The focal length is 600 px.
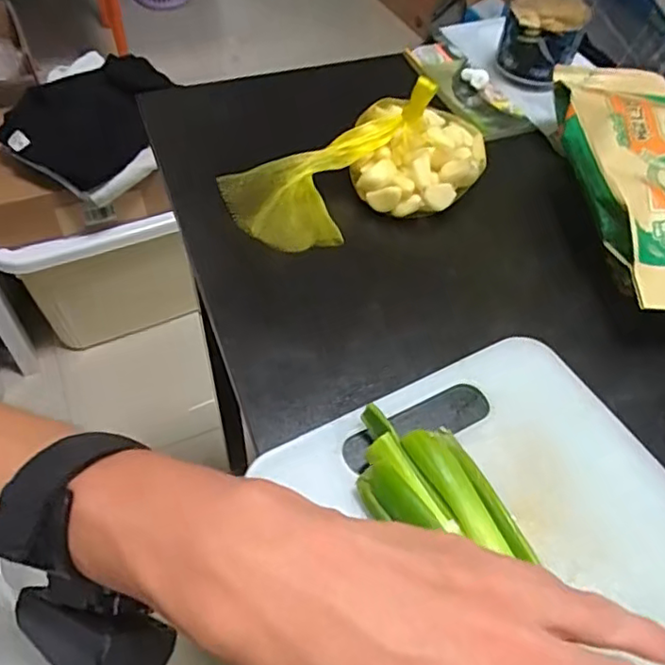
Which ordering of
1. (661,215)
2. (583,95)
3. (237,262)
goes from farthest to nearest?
(237,262), (583,95), (661,215)

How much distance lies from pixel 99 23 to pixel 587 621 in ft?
7.684

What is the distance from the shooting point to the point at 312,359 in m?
0.589

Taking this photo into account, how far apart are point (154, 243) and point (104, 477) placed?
86.8cm

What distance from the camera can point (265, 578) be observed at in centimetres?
17.9

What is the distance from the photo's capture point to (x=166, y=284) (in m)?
1.144

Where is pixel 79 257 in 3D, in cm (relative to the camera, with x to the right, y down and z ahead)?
(-41.9, -12.5, 99.7)

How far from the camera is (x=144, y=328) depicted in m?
1.258

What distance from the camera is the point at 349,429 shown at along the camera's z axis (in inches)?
12.60

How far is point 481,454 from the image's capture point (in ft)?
1.052

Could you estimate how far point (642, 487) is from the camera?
0.314 meters

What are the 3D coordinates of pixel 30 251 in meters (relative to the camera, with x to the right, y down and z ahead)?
(-0.495, -0.133, 0.988)

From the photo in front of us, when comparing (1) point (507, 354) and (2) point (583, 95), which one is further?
(2) point (583, 95)

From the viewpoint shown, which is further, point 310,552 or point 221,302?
point 221,302

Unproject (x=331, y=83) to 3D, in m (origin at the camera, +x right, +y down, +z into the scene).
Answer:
(-0.001, -0.242, 0.585)

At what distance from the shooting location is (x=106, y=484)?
0.217m

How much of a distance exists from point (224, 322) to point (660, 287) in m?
0.358

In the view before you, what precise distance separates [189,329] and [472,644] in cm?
115.4

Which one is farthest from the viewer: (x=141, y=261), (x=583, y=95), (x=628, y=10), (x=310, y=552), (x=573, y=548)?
(x=628, y=10)

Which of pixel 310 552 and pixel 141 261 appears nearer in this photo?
pixel 310 552

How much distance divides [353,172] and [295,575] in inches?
12.33

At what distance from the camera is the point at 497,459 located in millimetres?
319

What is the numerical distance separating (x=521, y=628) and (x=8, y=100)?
120.1cm
